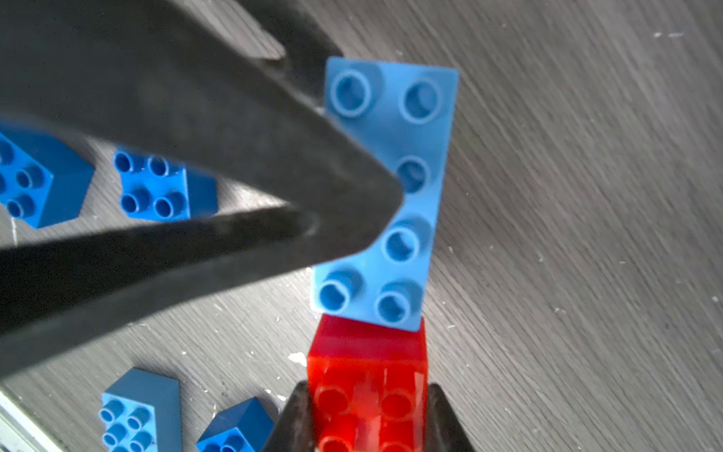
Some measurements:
Checking: how far is the spot at pixel (545,309) from my camera right now (meters)? Digits only.
Answer: 0.136
What's the camera's distance to the spot at pixel (657,68) (meters)? Digits only.
Answer: 0.104
Work out how far the red brick at (367,358) is from the camera's viewpoint. In meters, please. Digits only.
Answer: 0.075
How do the spot at pixel (294,333) and the spot at pixel (544,171) compare, which is closer to the camera?
Answer: spot at pixel (544,171)
Depth to the spot at pixel (236,376), please. In meters, please. Digits only.
Answer: 0.187
Tell me the distance from the viewpoint to the spot at pixel (592,72). In meters, please. Digits only.
Answer: 0.109
